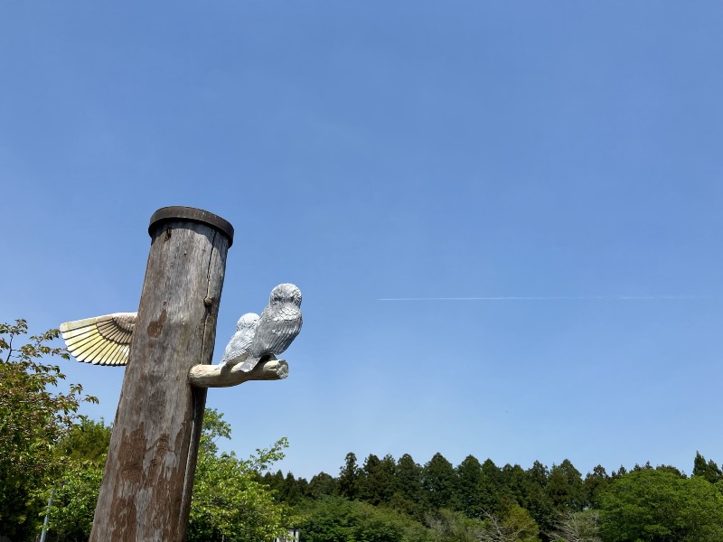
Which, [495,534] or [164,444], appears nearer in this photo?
[164,444]

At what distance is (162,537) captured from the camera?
232cm

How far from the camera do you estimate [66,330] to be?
2.98m

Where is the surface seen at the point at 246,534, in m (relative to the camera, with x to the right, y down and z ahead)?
(-3.24, 7.41, 15.95)

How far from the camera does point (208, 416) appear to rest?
20.5 meters

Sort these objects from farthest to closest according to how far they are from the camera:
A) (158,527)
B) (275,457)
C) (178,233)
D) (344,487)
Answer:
(344,487) → (275,457) → (178,233) → (158,527)

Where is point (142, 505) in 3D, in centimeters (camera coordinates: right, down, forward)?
(-90, 97, 234)

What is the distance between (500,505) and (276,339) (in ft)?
194

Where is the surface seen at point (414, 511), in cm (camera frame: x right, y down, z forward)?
(487, 2218, 5225)

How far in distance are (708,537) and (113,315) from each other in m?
39.9

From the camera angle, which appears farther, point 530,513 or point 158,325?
point 530,513

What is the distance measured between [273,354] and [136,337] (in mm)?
677

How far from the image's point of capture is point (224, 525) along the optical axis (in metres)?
14.3

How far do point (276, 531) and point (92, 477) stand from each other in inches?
208

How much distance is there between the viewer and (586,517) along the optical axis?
4675 cm

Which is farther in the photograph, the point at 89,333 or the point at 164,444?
the point at 89,333

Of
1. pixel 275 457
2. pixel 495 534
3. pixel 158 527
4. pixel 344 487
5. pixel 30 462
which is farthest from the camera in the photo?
pixel 344 487

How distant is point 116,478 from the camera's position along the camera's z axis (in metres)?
2.42

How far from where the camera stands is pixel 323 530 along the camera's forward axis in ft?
132

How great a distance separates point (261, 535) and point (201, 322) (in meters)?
15.1

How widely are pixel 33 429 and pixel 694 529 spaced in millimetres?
36808

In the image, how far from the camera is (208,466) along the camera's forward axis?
1670 cm

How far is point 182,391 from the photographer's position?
2.54 meters
